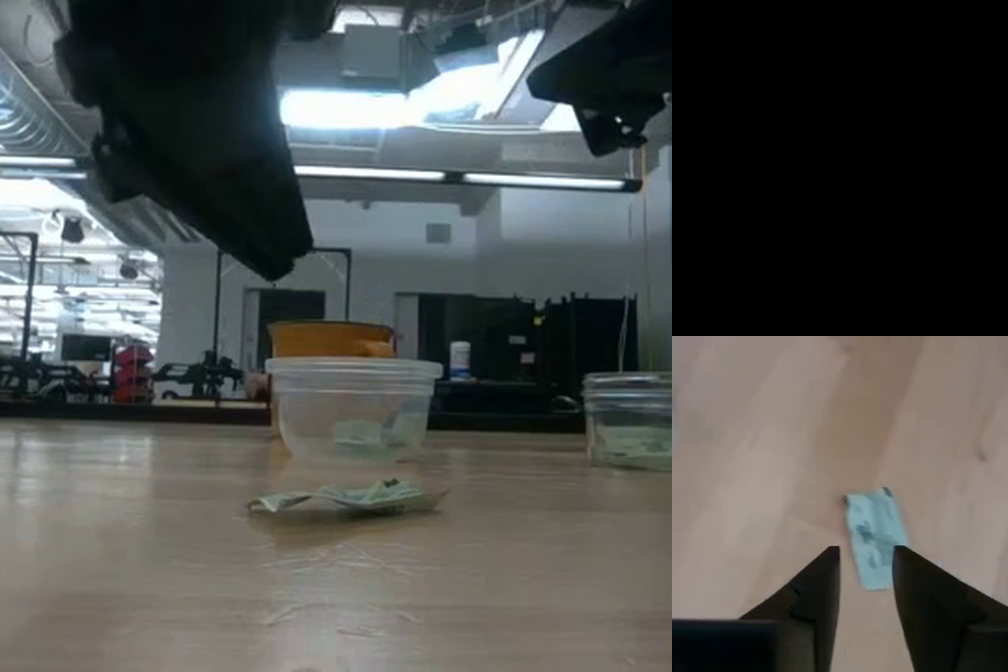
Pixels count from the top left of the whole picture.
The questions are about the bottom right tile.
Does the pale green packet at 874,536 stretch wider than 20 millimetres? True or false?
true
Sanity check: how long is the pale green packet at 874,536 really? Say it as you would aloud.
sixty-one millimetres
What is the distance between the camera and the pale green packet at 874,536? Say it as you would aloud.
one hundred ninety-two millimetres
